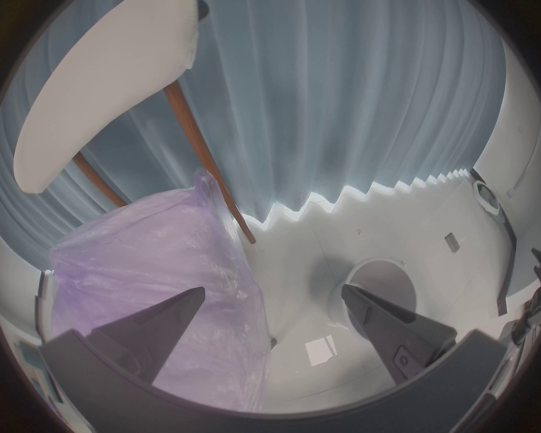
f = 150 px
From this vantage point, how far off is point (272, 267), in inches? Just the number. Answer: 23.4
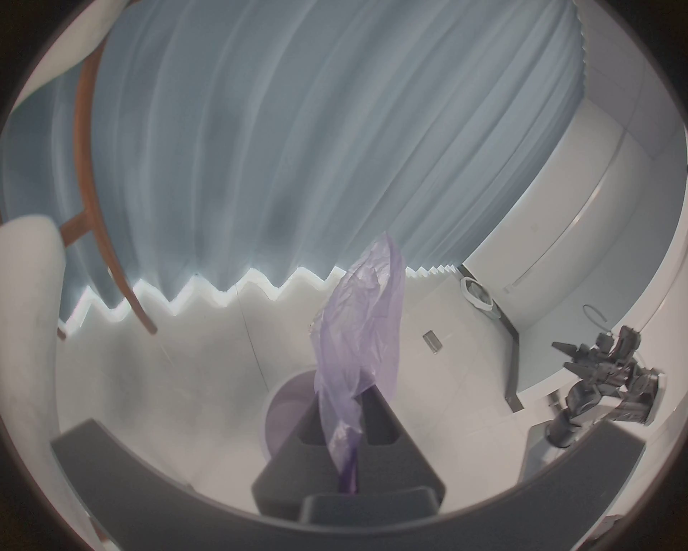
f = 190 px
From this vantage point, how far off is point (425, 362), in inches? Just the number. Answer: 30.6
